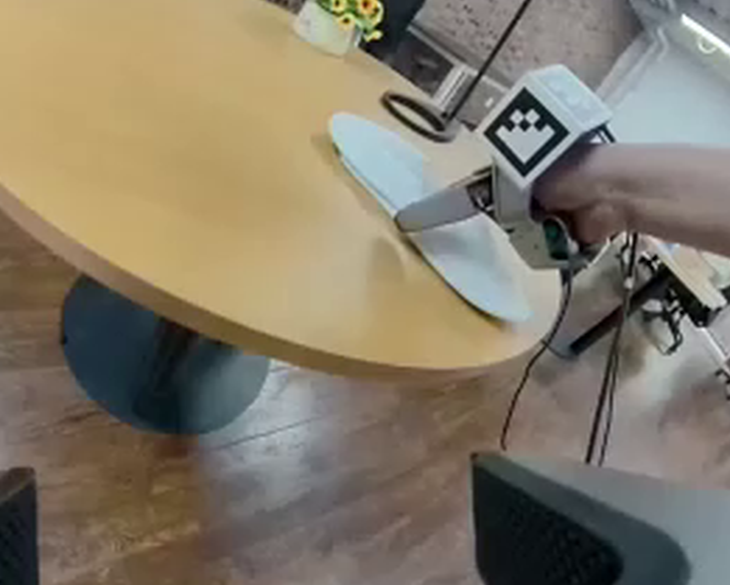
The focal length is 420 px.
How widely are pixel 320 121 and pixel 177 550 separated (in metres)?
0.907

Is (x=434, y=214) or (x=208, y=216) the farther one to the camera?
(x=434, y=214)

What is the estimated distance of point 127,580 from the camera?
2.264ft

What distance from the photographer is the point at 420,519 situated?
1.224 m

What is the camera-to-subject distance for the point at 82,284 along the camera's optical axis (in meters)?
1.010

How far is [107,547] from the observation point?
2.311ft

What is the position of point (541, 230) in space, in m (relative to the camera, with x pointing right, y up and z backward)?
(0.153, 0.051, -0.366)

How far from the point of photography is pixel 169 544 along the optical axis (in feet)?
2.582

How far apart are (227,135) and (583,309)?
3.298 metres

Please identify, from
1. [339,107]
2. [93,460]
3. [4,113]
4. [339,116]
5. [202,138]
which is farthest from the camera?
[93,460]

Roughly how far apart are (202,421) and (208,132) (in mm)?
820

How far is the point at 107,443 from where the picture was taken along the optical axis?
32.63 inches

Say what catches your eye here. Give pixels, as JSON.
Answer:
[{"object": "slipper", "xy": [446, 236]}]

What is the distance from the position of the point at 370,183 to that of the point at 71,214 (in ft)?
1.070

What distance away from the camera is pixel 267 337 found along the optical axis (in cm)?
28.2

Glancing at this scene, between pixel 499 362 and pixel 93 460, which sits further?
pixel 93 460

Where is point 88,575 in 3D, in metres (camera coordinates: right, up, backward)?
(-0.515, -0.593, -0.648)

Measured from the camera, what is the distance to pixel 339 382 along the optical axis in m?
1.366
